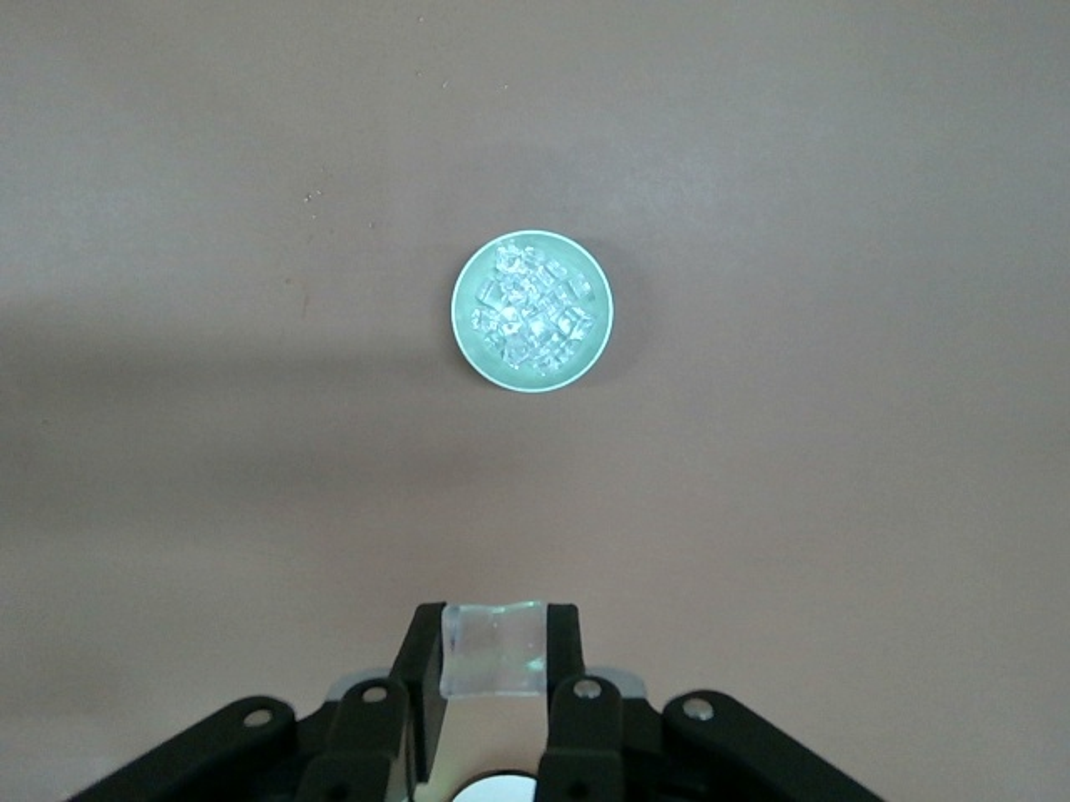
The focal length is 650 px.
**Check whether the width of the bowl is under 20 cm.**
Yes

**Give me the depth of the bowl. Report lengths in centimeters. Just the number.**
56

